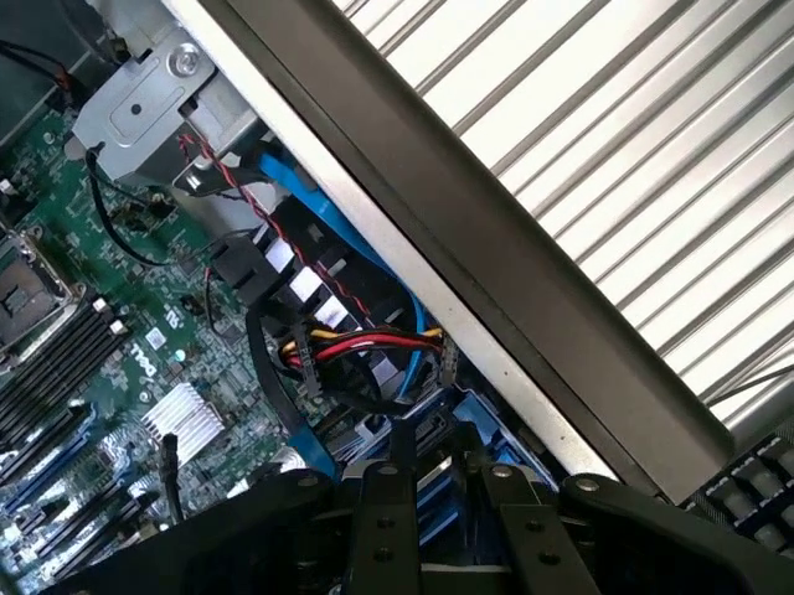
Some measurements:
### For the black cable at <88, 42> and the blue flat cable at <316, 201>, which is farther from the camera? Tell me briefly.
Probably the black cable.

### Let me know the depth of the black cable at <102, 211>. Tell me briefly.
Roughly 33.4 cm from the viewpoint.

